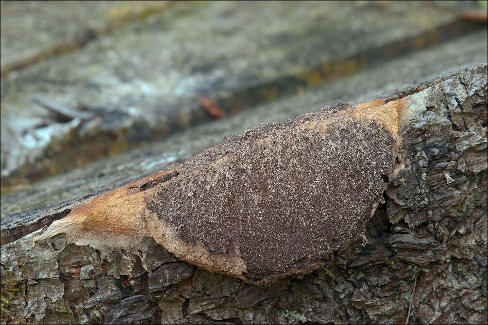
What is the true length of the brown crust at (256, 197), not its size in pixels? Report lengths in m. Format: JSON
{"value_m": 0.092}

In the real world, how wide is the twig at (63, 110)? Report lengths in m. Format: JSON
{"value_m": 0.005}

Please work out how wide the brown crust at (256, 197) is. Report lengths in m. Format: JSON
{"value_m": 0.037}

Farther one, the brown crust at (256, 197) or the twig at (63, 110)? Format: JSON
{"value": "twig"}

